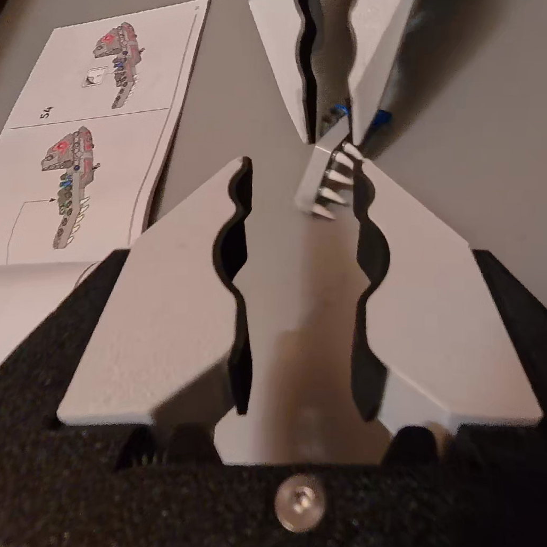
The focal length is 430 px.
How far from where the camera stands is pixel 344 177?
0.182m

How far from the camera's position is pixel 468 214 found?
0.548 ft

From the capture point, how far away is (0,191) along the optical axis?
0.250 metres

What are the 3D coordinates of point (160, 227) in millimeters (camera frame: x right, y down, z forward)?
(-26, -12, 103)

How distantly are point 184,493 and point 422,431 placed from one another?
32 mm

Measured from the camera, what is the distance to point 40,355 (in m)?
0.077

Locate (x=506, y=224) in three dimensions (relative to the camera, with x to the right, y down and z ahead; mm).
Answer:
(93, -21, 161)

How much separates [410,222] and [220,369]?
0.057 metres

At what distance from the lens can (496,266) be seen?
88 millimetres

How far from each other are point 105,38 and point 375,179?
10.42 inches

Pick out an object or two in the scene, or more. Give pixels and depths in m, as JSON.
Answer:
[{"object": "toothed beam", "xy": [324, 179], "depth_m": 0.181}, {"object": "open instruction booklet", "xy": [103, 112], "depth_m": 0.256}]

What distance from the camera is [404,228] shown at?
0.326 ft

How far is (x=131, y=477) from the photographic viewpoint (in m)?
0.058

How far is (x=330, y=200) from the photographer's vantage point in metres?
0.187

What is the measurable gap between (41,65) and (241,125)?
177 millimetres
